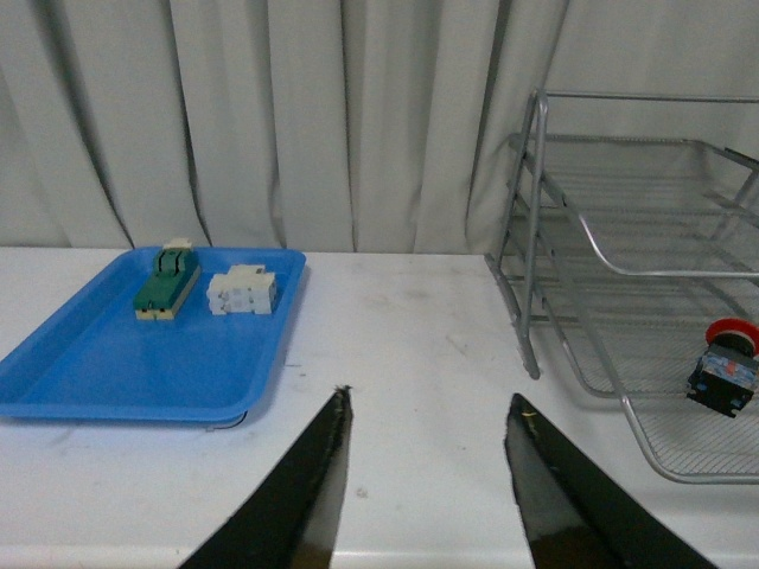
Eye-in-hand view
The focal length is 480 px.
[request] would 9 in of forward travel leave the gripper short of the rack @ (536,227)
[reply] yes
[request] would 12 in of forward travel leave the gripper short of the button @ (726,371)
[reply] no
[request] Whether the rack @ (536,227) is to the gripper's right.
[reply] yes
[request] Which way is the button @ (726,371) from the fingertips, left or right, and how far? Roughly is fine.
[reply] 9 in right
